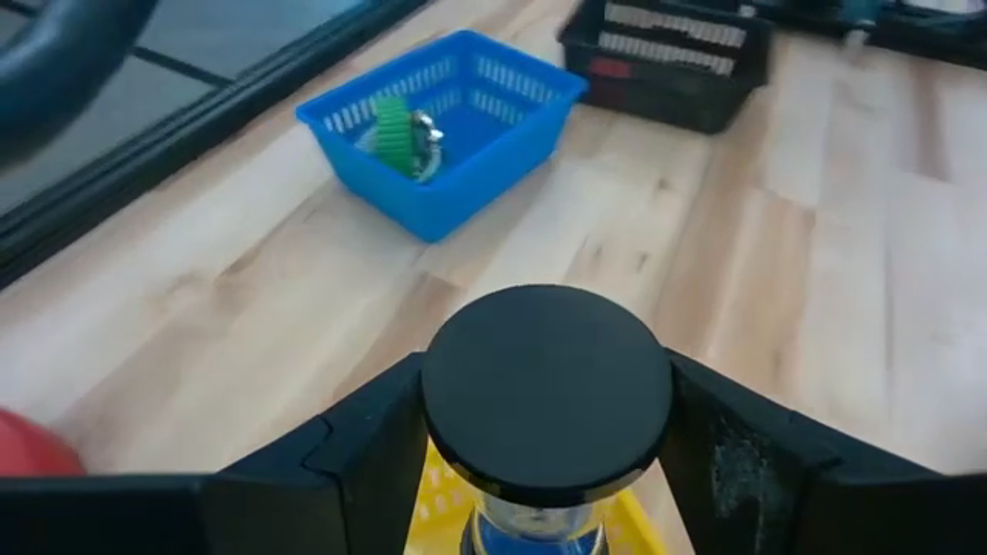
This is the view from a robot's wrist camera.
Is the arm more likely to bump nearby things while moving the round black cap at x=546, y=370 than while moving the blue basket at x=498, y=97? No.
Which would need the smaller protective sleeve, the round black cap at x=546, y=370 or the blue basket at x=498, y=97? The round black cap.
